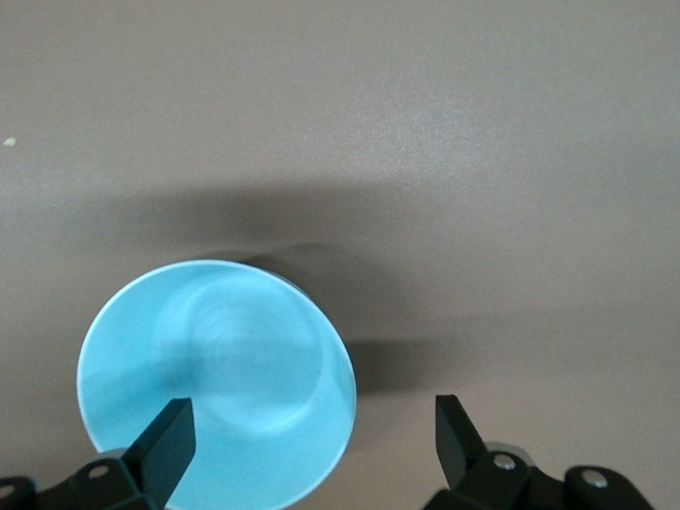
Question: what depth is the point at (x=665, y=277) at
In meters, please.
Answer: About 0.212 meters

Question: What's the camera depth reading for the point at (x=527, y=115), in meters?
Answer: About 0.201 meters

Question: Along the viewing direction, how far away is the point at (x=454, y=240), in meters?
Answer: About 0.212 meters

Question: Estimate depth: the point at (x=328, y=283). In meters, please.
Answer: About 0.218 meters

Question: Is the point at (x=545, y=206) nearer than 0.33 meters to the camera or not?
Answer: Yes

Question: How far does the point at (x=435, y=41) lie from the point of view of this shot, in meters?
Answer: About 0.196 meters

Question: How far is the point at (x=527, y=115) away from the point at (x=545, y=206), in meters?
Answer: About 0.046 meters

